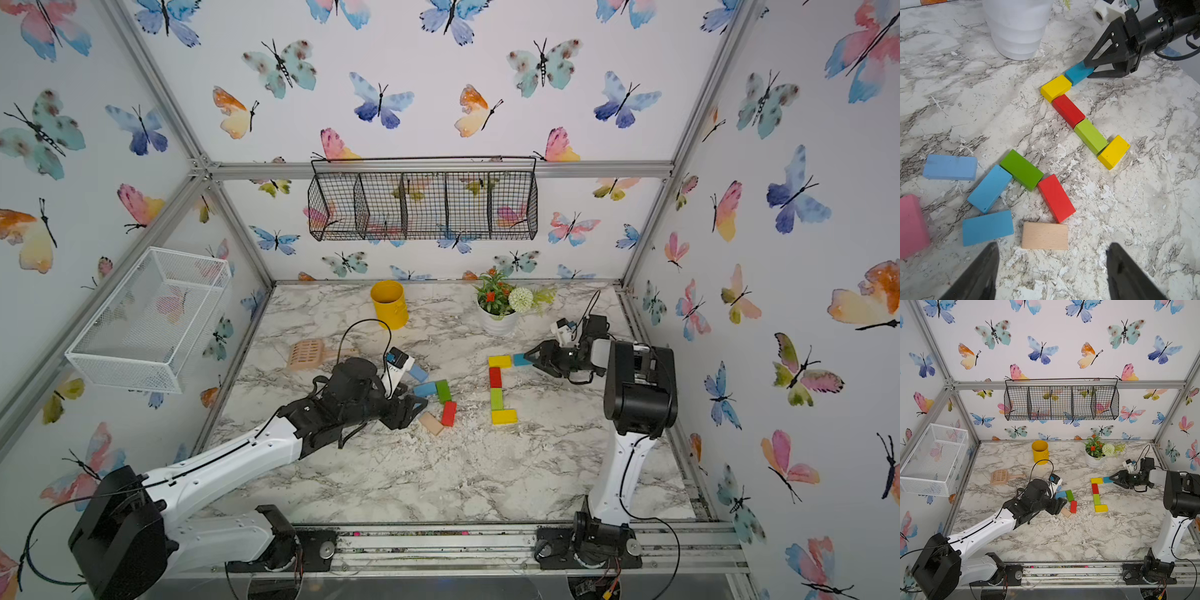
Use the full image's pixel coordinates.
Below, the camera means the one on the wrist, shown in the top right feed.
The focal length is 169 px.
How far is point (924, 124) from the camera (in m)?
0.255
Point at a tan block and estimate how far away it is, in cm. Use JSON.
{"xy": [1045, 236], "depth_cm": 21.6}
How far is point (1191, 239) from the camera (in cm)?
27.9
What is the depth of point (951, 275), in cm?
19.2
